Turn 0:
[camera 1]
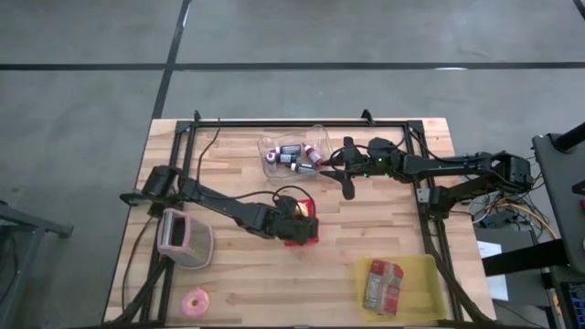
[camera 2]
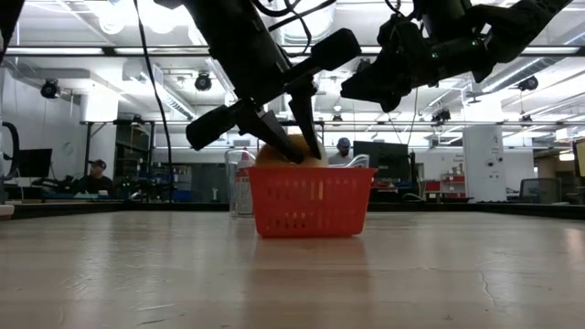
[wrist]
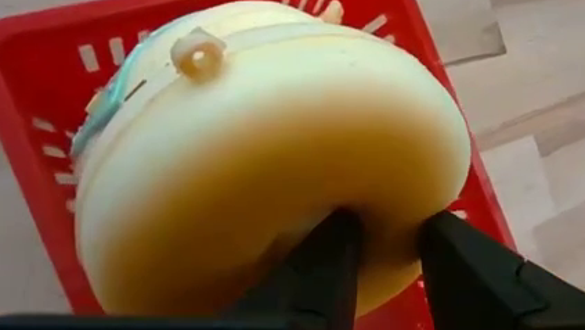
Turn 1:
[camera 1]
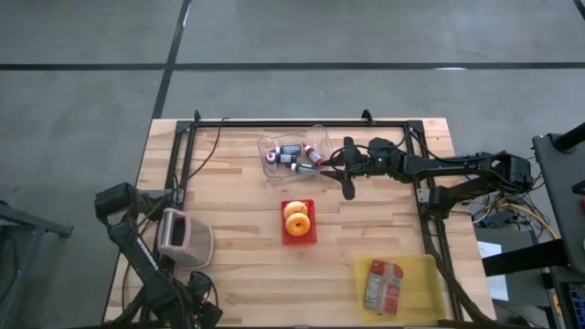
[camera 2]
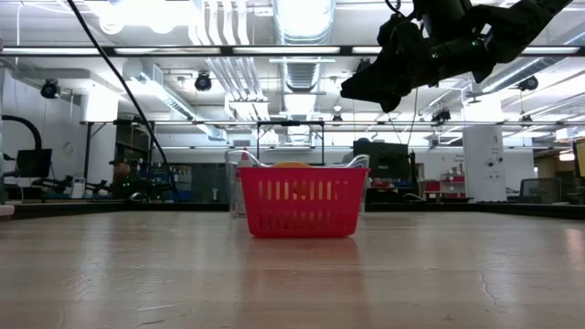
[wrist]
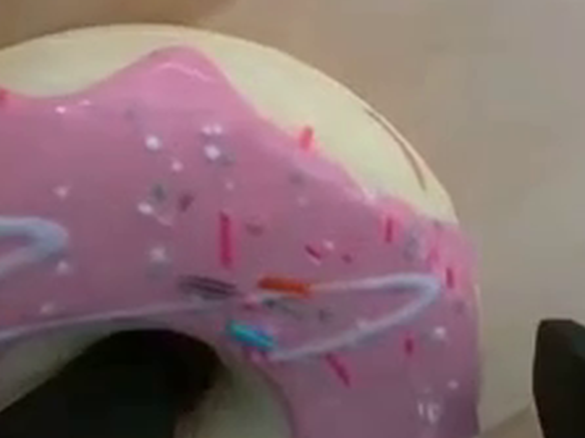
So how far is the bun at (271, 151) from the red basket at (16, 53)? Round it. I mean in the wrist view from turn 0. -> 6 cm
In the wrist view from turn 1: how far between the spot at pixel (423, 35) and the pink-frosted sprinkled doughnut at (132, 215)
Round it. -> 5 cm
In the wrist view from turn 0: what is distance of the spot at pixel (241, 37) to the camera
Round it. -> 8 cm
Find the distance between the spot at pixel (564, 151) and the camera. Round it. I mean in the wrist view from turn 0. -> 22 cm
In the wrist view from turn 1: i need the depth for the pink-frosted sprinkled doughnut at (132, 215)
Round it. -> 8 cm
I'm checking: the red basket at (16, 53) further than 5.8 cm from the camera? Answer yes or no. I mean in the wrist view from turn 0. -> Yes
